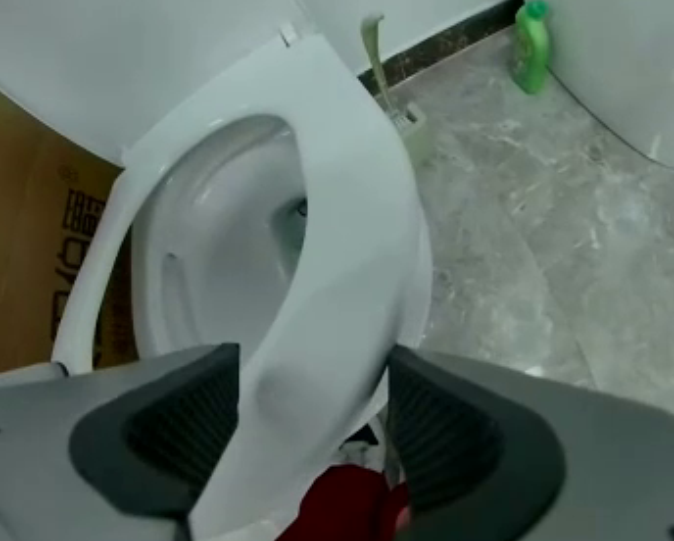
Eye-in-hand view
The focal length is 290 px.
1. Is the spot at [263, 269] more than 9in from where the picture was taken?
yes
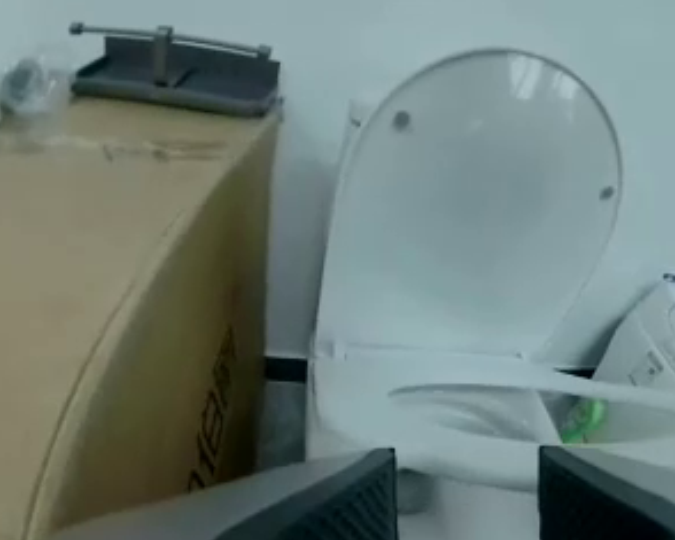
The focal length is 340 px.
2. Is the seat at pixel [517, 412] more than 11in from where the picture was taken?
yes
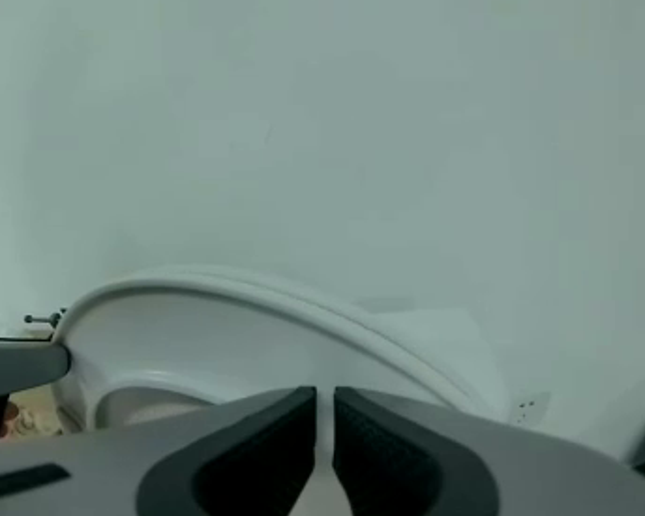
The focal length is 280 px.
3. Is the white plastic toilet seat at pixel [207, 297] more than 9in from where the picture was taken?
no
